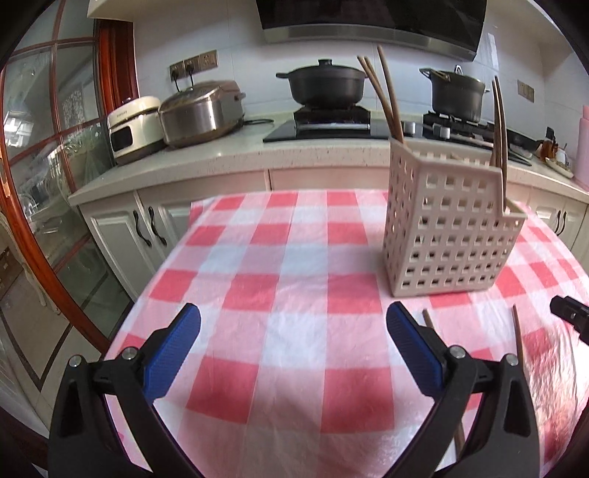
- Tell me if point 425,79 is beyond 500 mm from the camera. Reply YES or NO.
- YES
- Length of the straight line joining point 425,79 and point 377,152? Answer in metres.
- about 0.768 m
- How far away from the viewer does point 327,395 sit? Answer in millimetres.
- about 149 mm
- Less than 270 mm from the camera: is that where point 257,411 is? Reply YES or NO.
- YES
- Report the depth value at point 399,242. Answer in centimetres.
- about 20.0 cm
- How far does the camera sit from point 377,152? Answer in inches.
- about 15.1 in
